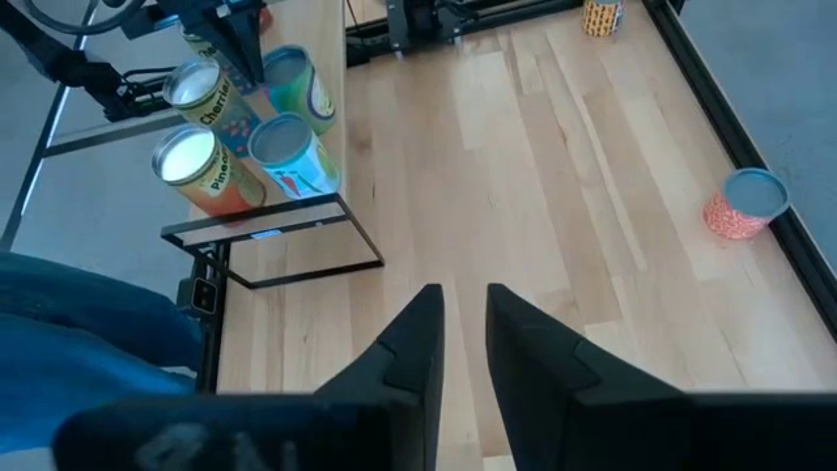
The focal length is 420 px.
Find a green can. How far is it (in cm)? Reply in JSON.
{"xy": [297, 93], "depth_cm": 45.1}
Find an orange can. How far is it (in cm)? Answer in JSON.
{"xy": [196, 164], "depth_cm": 39.5}
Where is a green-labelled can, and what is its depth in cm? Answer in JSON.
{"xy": [199, 90], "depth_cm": 44.2}
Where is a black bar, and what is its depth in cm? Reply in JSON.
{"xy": [812, 268], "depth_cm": 46.0}
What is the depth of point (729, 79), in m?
1.54
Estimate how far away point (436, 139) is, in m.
0.66
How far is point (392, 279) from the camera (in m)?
0.57
